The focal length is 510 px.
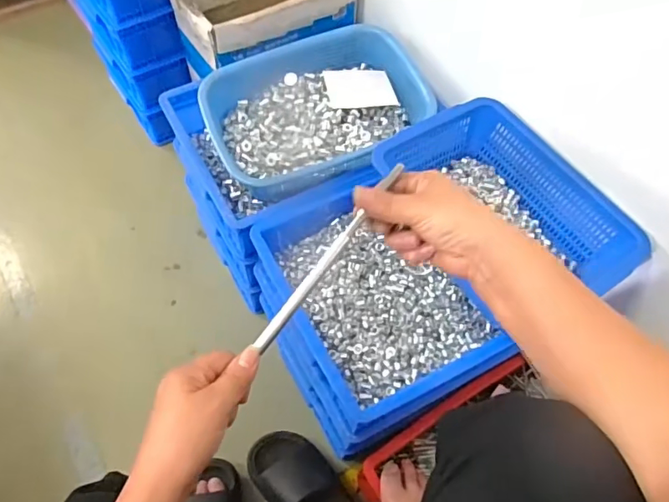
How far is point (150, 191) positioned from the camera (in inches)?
44.11

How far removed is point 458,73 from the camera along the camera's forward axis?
0.813 meters

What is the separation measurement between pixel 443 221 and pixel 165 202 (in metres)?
0.848

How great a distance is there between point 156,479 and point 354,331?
385 millimetres

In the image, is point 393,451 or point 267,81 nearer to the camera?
point 393,451

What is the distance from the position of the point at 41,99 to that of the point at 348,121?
865 millimetres

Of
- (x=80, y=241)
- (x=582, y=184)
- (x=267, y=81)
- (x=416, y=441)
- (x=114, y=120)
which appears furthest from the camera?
(x=114, y=120)

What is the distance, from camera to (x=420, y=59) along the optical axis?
870 millimetres

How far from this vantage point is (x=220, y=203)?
72.6 centimetres

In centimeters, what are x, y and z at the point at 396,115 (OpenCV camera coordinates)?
(10.4, -22.9, 85.7)

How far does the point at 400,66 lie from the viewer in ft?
2.685

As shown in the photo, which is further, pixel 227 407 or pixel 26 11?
pixel 26 11

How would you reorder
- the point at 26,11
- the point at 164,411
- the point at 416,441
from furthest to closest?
the point at 26,11 → the point at 416,441 → the point at 164,411

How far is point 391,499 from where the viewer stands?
676mm

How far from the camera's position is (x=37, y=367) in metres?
0.898

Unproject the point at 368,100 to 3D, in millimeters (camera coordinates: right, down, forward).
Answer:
(56, -253, 855)

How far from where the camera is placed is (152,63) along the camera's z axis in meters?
1.029

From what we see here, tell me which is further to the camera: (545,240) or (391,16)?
(391,16)

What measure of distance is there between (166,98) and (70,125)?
19.44 inches

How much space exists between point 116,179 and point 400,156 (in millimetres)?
733

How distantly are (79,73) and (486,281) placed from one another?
125.5 cm

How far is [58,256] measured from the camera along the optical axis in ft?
3.366

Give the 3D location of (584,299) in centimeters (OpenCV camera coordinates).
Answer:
(18.3, 3.6, 38.0)
